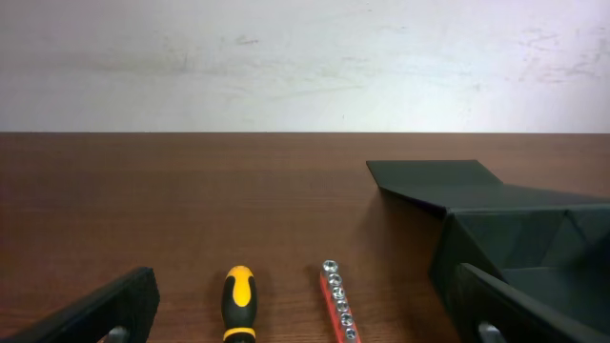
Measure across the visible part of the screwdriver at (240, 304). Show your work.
Actual size ≈ 2.9 cm
Edges: (221, 304), (256, 304)
Size in pixels = 256 − 221 = 35 px
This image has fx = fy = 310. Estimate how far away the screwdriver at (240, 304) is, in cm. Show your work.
Depth = focal length × actual size / size in pixels = 310 × 2.9 / 35 = 25.7 cm
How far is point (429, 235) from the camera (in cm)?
37.4
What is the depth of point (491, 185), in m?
0.477
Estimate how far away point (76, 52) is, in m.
0.508
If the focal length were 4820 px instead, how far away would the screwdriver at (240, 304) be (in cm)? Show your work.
Depth = focal length × actual size / size in pixels = 4820 × 2.9 / 35 = 399.4 cm
